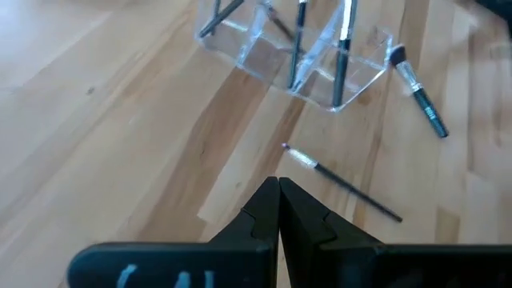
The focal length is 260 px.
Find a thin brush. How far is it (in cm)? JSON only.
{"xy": [312, 164], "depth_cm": 26.0}
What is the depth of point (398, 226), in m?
0.26
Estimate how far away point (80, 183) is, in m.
0.20
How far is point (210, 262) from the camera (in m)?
0.04
